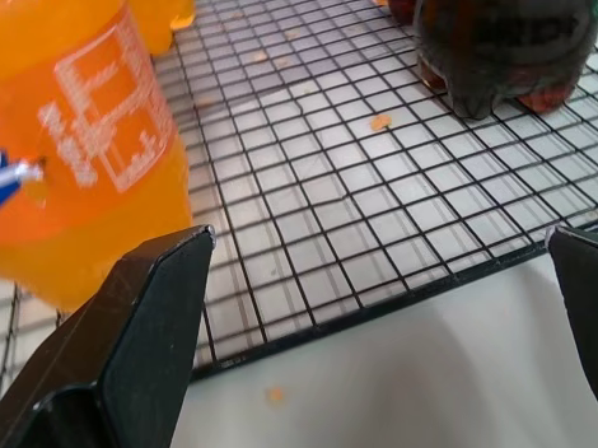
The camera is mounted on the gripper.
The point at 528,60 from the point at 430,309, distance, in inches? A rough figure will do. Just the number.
4

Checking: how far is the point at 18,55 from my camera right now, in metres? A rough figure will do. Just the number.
0.10

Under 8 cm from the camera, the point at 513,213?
No.

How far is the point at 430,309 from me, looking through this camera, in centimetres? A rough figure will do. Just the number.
13

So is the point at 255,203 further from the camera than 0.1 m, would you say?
Yes.

